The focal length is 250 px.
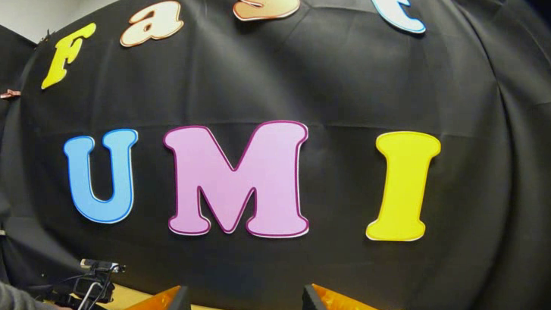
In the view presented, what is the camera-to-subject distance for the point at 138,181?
0.583 meters

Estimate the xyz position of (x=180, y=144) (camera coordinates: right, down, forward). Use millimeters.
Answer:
(-238, -34, 576)

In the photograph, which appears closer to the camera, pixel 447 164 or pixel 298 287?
pixel 447 164

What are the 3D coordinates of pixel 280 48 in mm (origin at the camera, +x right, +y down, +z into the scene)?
(23, -316, 577)

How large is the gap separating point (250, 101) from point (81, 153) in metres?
0.549

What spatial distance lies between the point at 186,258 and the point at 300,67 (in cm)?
65.3

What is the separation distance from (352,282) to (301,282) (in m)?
0.144

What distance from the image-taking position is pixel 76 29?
62.1 centimetres

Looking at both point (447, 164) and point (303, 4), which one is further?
point (303, 4)

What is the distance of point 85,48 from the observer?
0.606 meters

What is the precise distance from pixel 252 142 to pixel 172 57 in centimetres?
37.1

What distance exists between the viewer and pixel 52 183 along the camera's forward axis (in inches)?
23.13

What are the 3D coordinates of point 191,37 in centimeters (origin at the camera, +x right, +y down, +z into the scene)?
(-22.7, -39.7, 60.2)

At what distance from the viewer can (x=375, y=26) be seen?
0.554 m

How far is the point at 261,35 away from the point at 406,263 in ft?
2.597

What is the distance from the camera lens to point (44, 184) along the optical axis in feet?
1.939

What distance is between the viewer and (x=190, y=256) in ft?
1.911

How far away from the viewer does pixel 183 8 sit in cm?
61.2

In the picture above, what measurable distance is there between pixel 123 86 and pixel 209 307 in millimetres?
842

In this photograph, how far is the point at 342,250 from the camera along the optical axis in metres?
0.547
